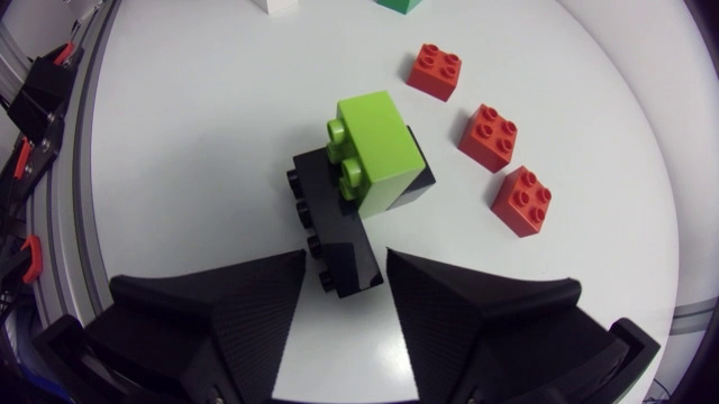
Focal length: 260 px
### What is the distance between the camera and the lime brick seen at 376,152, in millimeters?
78

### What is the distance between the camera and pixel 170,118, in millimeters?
145

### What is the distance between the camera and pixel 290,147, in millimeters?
145

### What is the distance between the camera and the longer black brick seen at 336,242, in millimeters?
99

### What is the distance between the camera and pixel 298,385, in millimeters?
104

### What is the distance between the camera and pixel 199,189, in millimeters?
132

